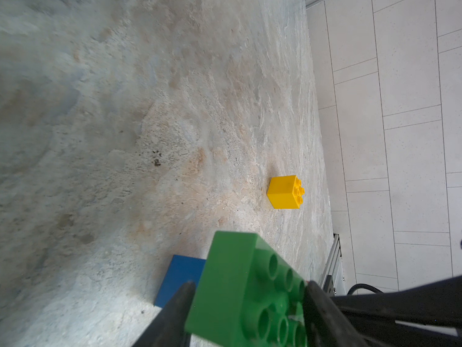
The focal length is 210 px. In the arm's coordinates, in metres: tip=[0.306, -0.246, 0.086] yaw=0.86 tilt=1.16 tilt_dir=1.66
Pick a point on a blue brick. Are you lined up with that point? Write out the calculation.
Blue brick: pixel (179, 274)
Spot straight below the gripper: (249, 288)
Gap right in the image ≈ 0.012 m, after correcting for the viewing angle (in raw pixels, the point is left of the landing spot)
Gap up in the image ≈ -0.003 m
Image right, in the arm's axes = (cos(yaw), sin(yaw)) = (cos(0.86), sin(0.86)) = (0.652, 0.758)
Image up, in the arm's axes = (-sin(yaw), cos(yaw)) = (-0.758, 0.652)
Move = gap right * image right + gap up * image up = 0.012 * (0.652, 0.758) + (-0.003) * (-0.758, 0.652) = (0.010, 0.007) m
Goal = tip + move = (0.306, -0.246) + (0.010, 0.007) = (0.316, -0.239) m
Distance to move = sqrt(0.010^2 + 0.007^2) = 0.012 m
Lined up (within 0.02 m)? 0.012 < 0.02, so yes
